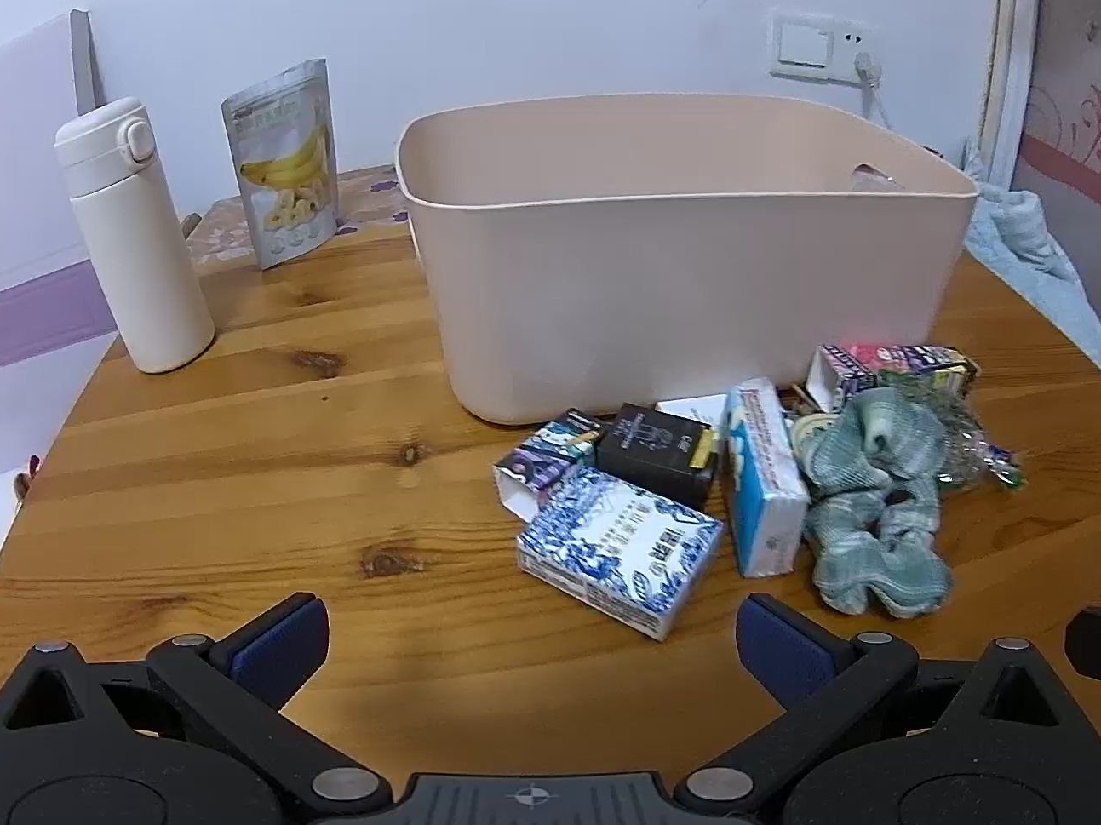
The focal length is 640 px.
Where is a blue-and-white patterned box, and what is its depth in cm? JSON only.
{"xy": [620, 550], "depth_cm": 22.6}
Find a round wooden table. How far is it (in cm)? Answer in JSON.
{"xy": [278, 486], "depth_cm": 29.3}
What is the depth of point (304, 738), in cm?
6.9
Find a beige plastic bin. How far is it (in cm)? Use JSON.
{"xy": [689, 255], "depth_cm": 24.1}
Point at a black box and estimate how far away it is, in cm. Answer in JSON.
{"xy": [654, 444], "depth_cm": 25.3}
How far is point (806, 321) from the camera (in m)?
0.275
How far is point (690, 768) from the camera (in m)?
0.185
